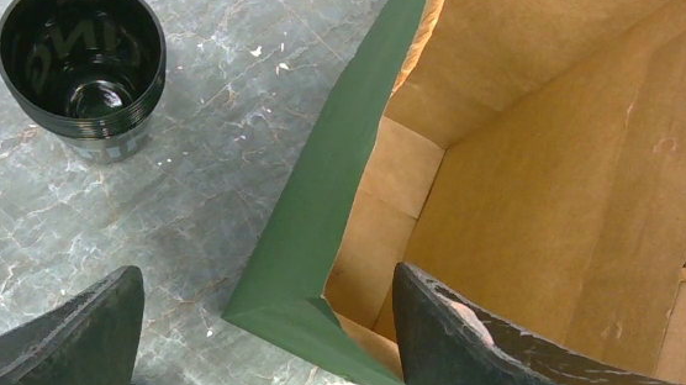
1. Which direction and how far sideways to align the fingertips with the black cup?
Left by 0.121m
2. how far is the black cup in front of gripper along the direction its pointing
0.225m
